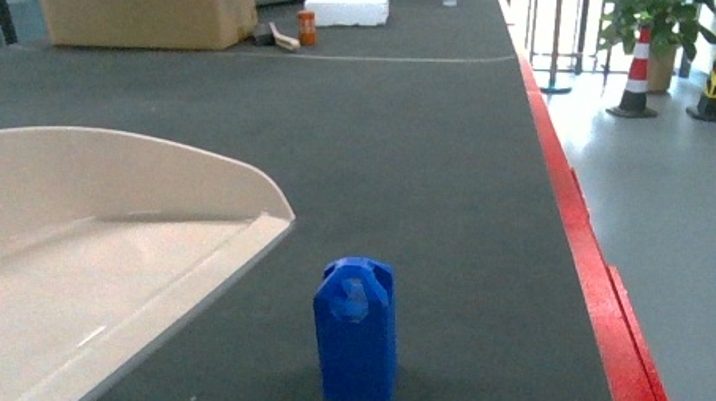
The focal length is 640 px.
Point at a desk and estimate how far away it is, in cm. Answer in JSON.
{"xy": [427, 172], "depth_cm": 83.7}
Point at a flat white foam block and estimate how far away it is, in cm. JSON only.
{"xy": [348, 10], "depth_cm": 196.9}
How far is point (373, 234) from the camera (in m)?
0.672
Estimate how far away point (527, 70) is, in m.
1.423
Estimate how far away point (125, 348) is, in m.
0.276
